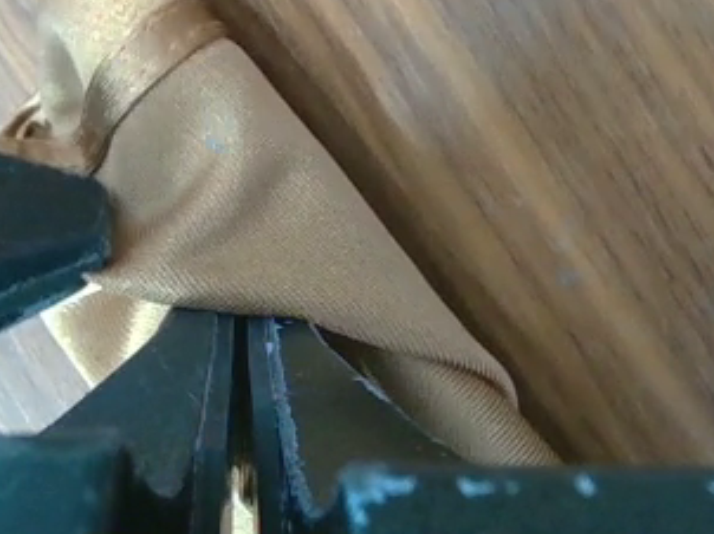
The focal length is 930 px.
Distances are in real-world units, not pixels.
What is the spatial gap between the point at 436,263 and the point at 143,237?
43 millimetres

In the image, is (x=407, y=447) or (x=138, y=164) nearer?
(x=407, y=447)

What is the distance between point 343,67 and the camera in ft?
0.429

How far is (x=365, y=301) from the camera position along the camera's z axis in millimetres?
123

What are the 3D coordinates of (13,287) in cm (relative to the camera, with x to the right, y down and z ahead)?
(-4.2, 0.3, 11.0)

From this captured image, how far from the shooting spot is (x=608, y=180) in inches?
4.49

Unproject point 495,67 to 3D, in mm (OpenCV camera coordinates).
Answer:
(17, -25, 116)

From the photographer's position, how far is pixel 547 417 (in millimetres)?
139

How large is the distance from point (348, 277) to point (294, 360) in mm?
25

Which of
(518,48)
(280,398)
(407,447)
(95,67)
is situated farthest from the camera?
(95,67)

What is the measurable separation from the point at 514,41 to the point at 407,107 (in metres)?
0.020

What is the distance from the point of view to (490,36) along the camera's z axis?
114mm

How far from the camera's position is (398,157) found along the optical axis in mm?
133

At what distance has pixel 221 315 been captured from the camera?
0.383 ft

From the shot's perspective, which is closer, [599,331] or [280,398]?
[280,398]

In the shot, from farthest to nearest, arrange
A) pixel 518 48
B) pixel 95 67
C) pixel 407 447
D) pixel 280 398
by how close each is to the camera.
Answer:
pixel 95 67 → pixel 518 48 → pixel 280 398 → pixel 407 447

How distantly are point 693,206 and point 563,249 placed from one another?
0.019 metres

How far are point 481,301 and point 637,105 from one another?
0.131 ft

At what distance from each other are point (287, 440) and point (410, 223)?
0.207 ft

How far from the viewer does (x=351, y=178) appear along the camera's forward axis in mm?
141

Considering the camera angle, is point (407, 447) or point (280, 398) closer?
point (407, 447)

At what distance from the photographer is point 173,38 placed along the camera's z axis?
0.422 ft

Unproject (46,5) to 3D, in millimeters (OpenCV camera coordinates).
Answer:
(-49, -41, 140)
